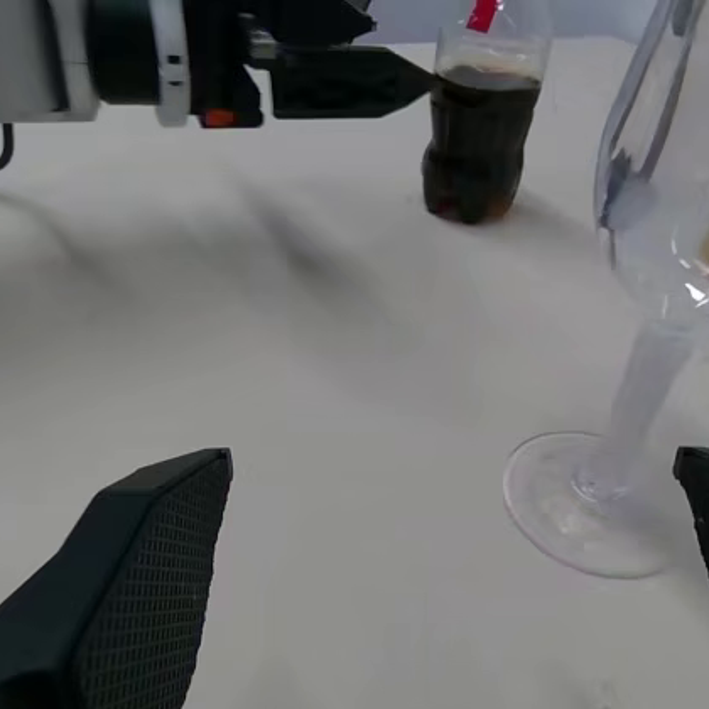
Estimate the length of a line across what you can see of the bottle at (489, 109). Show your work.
True size ≈ 5.7 cm
Edge pixels: (432, 102), (532, 115)
Size in the image = √((532 - 432)² + (115 - 102)²) = 101 px
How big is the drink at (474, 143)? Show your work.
True size ≈ 8.7 cm
Edge pixels: (458, 220), (491, 71)
Size in the image = √((491 - 458)² + (220 - 71)²) = 153 px
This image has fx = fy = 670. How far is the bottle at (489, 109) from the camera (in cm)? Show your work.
Depth = focal length · true size / size in the image = 670 · 5.7 / 101 = 37.8 cm
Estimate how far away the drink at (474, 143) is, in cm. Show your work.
Depth = focal length · true size / size in the image = 670 · 8.7 / 153 = 38.1 cm
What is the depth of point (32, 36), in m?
0.259
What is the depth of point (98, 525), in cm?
7.1
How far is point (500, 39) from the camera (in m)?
0.352
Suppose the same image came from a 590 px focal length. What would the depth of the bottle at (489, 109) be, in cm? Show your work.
Depth = focal length · true size / size in the image = 590 · 5.7 / 101 = 33.3 cm
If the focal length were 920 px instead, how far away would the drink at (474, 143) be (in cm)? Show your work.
Depth = focal length · true size / size in the image = 920 · 8.7 / 153 = 52.3 cm
